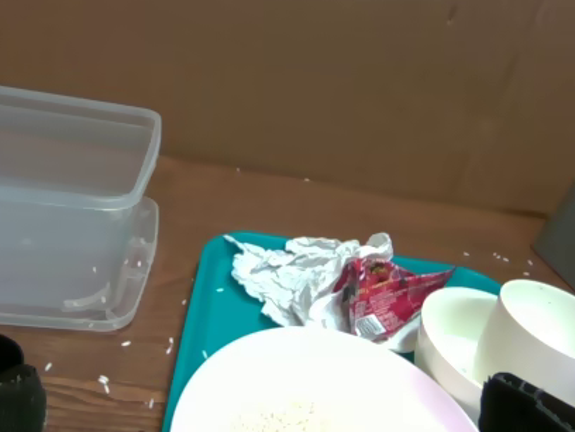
Question: Estimate the camera's range to point (44,295). (in metres)
Answer: 0.31 m

Question: Figure out the depth difference between point (250,148) and the closer plate seen at (314,411)
(in metres)
Answer: 0.32 m

Question: Range to point (231,215)? (in metres)
Answer: 0.49 m

Question: Point (458,240) vs point (470,396): how much deeper into the scene is the first? (in metres)
Answer: 0.27 m

Question: Range to point (267,33)? (in metres)
Answer: 0.53 m

Question: Please report the distance between the lens and point (58,133). (in metres)
Answer: 0.40 m

Question: What distance separates point (458,240) from the plate seen at (314,411)? (in metres)
Answer: 0.34 m

